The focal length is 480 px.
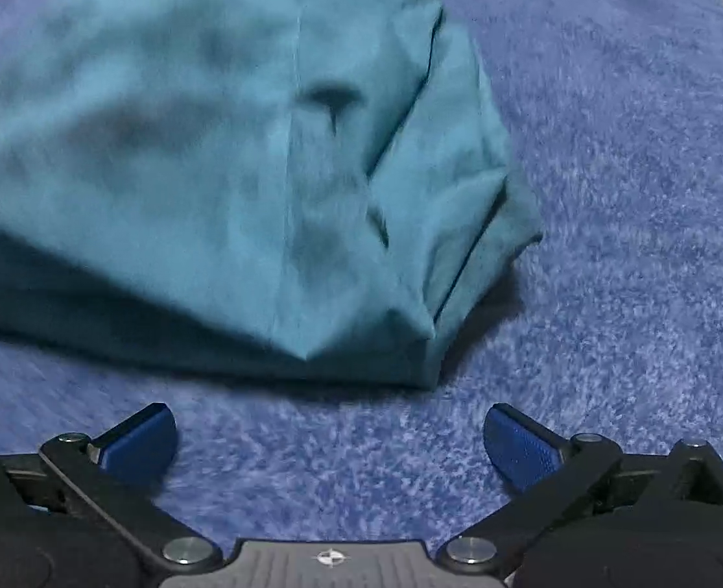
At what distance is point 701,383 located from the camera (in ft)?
0.563

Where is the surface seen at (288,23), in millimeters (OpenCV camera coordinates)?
(-34, -132, 212)

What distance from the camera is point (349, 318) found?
149mm

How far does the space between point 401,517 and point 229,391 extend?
77 mm

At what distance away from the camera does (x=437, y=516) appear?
5.93 inches

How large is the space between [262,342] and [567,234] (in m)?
0.175

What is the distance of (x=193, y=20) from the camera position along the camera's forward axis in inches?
7.99

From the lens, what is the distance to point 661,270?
0.221m

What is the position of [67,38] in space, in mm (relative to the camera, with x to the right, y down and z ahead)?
(-154, -138, 201)

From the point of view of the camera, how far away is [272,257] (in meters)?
0.162

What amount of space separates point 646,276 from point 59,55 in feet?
1.056

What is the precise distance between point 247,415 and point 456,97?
0.518ft

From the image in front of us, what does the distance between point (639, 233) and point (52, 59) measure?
0.332 metres

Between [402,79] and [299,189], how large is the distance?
0.286 ft

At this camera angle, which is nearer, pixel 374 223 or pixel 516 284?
pixel 374 223

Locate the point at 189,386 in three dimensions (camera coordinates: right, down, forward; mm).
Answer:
(-65, 35, 176)

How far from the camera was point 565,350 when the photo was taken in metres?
0.189

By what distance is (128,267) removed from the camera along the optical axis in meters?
0.154

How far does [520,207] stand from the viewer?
184 millimetres

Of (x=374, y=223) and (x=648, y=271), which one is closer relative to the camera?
(x=374, y=223)
